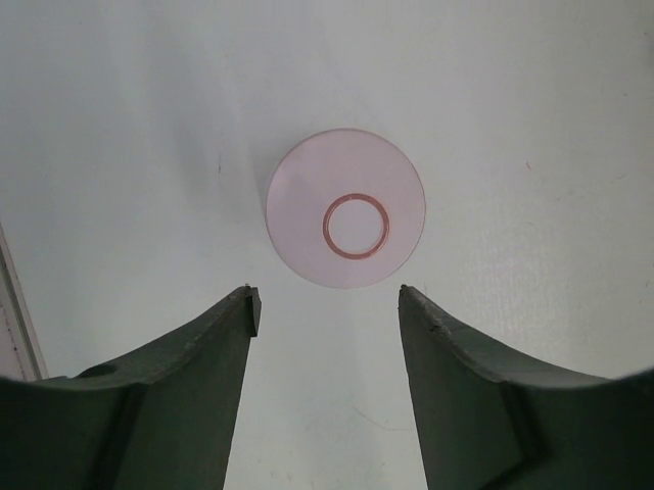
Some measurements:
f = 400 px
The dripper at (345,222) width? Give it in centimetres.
11 centimetres
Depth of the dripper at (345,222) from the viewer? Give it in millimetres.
287 millimetres
